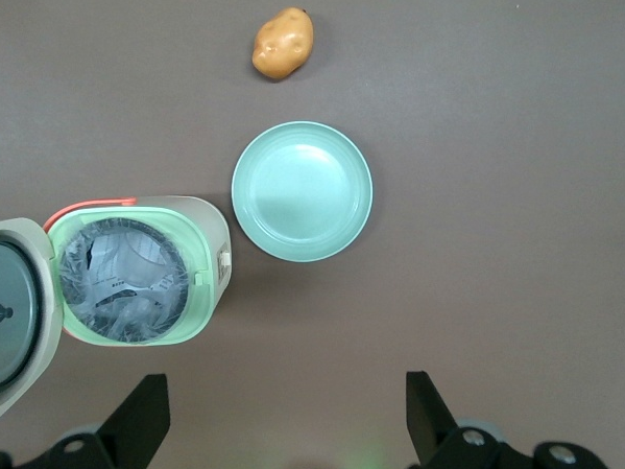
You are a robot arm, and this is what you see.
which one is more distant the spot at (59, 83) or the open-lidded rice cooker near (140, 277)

the spot at (59, 83)

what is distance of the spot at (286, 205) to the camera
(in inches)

23.3in

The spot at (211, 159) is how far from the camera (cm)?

58.6cm

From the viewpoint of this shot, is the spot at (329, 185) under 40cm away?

nope

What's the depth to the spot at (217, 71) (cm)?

56.0cm

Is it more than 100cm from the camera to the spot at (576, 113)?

nope

